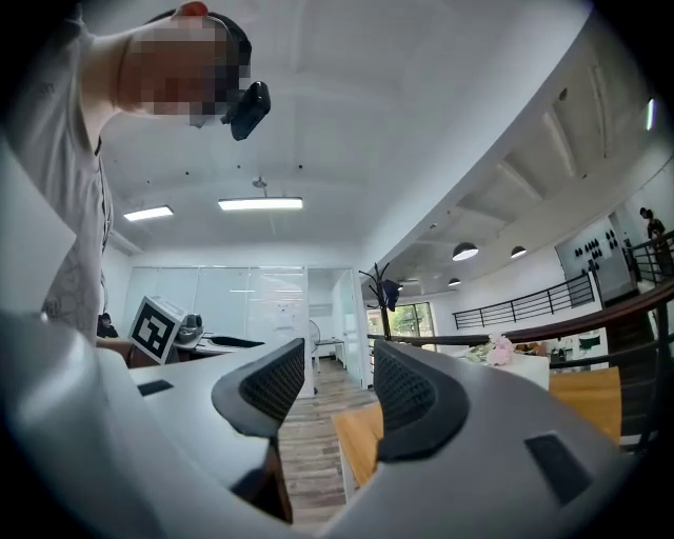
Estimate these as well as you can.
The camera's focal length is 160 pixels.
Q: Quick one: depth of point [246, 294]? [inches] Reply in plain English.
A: Point [246, 294] appears at a camera distance of 103.1 in.
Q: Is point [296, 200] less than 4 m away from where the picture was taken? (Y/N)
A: Y
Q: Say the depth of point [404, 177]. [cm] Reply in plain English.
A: Measured from the camera, point [404, 177] is 165.9 cm away.
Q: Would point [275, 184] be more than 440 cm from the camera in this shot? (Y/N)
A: N
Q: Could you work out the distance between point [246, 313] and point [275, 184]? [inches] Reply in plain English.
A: From point [246, 313] to point [275, 184] it is 92.4 in.
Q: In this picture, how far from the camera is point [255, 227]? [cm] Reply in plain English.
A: Point [255, 227] appears at a camera distance of 320.6 cm.
